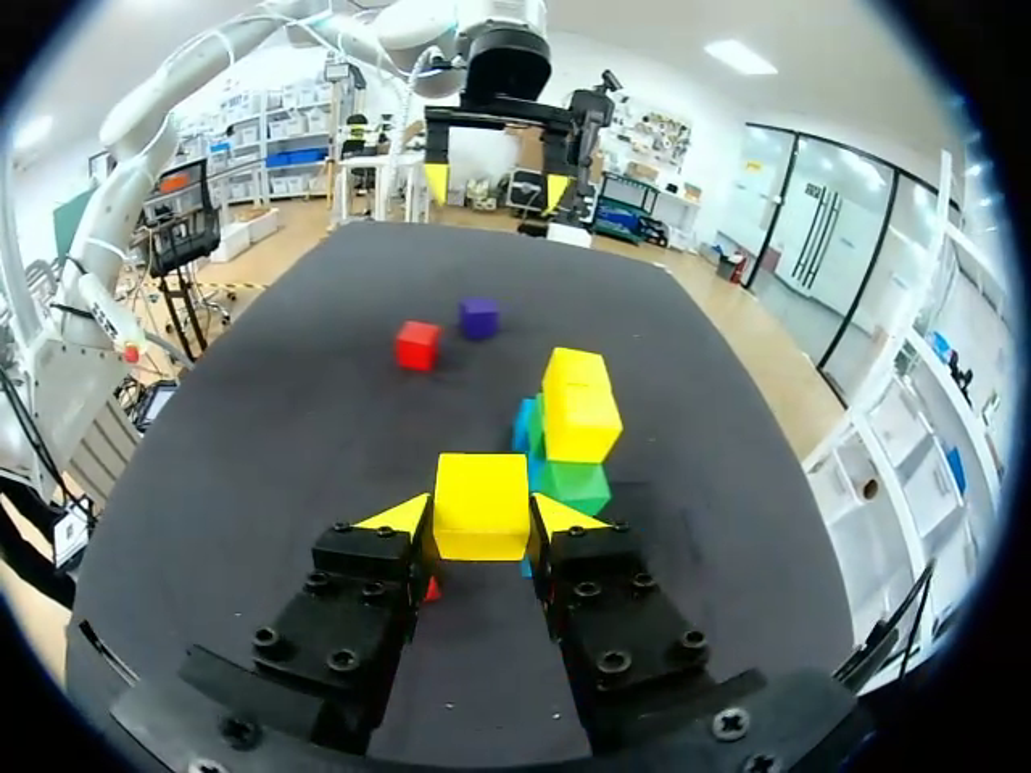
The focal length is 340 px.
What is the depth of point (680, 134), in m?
3.094
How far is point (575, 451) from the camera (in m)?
0.168
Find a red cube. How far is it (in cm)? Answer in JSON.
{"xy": [416, 338], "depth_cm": 28.4}
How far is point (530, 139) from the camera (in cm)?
310.5
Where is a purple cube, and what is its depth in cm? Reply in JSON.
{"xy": [477, 313], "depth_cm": 33.3}
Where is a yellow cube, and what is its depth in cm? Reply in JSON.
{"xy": [480, 495], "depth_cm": 10.1}
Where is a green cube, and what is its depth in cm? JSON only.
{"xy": [574, 483], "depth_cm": 16.4}
